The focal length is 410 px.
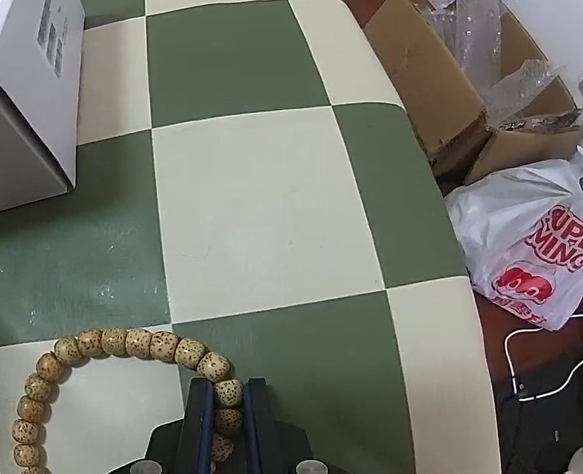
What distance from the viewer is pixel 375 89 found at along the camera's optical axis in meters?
0.174

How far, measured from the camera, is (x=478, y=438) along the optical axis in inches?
4.95

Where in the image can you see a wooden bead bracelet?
[111,347]

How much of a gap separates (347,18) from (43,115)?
157 mm

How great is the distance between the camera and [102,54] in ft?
0.551

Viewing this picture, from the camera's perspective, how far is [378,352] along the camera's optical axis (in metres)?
0.133

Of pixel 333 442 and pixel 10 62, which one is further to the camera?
pixel 333 442

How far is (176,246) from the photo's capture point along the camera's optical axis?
138 millimetres

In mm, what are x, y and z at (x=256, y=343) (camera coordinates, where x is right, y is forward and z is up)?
(-11, 129, -35)

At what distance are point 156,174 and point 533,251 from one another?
513 millimetres

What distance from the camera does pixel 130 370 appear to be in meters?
0.121

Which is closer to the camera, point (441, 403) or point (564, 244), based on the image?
point (441, 403)

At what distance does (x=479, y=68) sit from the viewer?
65.7 centimetres

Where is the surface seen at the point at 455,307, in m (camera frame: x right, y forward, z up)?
(0.062, 0.142, -0.025)

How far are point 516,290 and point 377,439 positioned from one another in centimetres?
50.6

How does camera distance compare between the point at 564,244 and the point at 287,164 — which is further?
the point at 564,244

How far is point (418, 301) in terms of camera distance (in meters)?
0.141

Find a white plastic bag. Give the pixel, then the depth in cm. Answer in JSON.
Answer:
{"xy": [539, 249], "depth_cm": 47.7}

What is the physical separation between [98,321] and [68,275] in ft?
0.070
